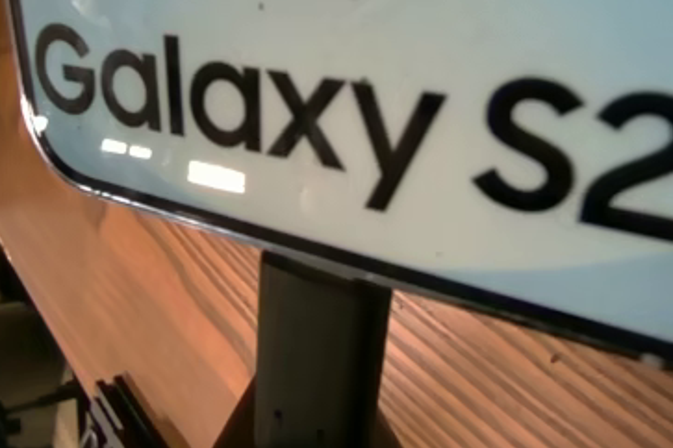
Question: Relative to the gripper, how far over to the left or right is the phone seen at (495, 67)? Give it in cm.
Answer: right by 1.2

